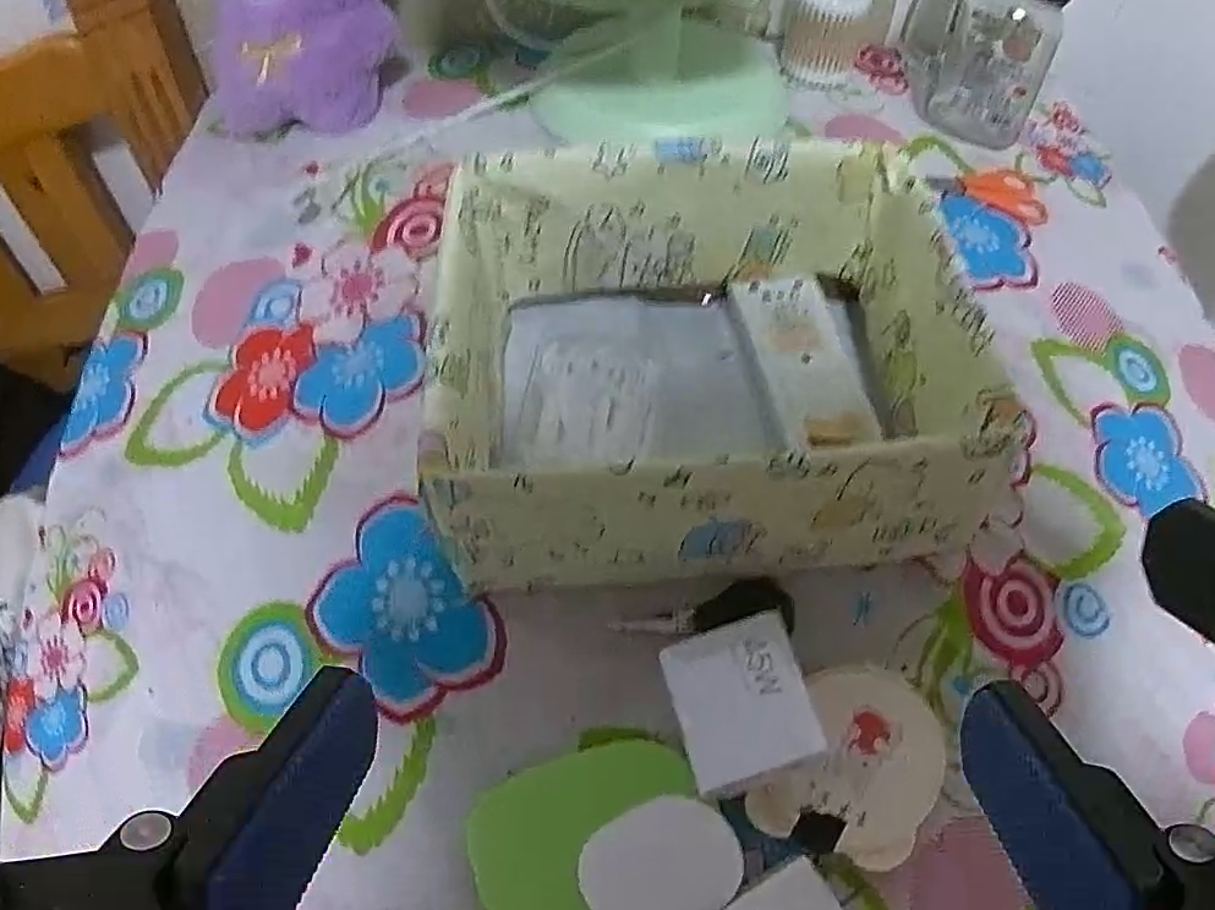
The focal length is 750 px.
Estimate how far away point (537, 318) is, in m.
0.347
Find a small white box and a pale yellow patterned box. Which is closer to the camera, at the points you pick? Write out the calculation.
Small white box: pixel (748, 718), depth ≈ 24.2 cm
Pale yellow patterned box: pixel (564, 220), depth ≈ 30.4 cm
Compare the depths: 24.2 < 30.4
Closer: small white box
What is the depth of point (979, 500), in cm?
25.2
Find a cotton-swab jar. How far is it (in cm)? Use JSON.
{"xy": [828, 11], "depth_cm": 43.0}
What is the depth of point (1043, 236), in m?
0.422
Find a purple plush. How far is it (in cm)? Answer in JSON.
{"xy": [305, 33], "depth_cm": 37.1}
